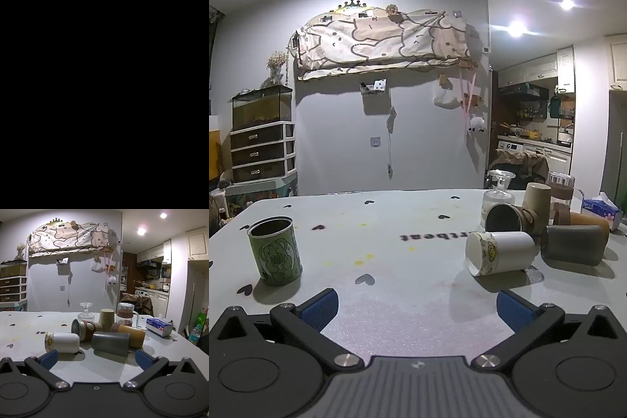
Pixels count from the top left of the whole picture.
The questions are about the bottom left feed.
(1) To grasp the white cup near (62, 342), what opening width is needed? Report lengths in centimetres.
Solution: Approximately 5.9 cm.
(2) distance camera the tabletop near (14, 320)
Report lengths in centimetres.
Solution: Approximately 58.3 cm.
